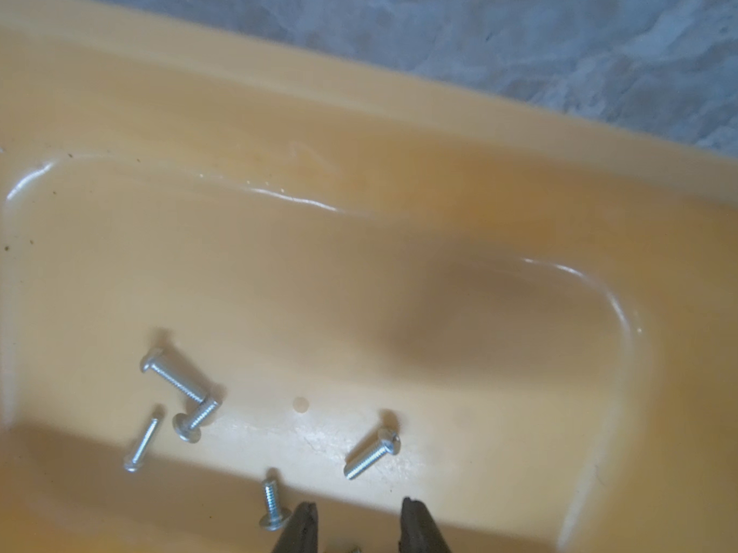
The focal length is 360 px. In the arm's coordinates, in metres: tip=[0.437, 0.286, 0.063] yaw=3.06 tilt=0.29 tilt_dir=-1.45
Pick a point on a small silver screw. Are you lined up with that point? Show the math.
Small silver screw: at (387, 445)
Spot straight below the gripper: (367, 437)
Offset right in the picture ~ 0.007 m
Offset up in the picture ~ -0.002 m
Picture right, in the arm's axes = (cos(yaw), sin(yaw)) = (cos(3.06), sin(3.06)) = (-0.997, 0.082)
Picture up, in the arm's axes = (-sin(yaw), cos(yaw)) = (-0.082, -0.997)
Move = offset right * picture right + offset up * picture up = 0.007 * (-0.997, 0.082) + (-0.002) * (-0.082, -0.997) = (-0.007, 0.003) m
Target = tip + move = (0.437, 0.286) + (-0.007, 0.003) = (0.430, 0.289) m
Distance to move = sqrt((-0.007)**2 + 0.003**2) = 0.008 m
Lined up (within 0.02 m)? 0.008 < 0.02, so yes
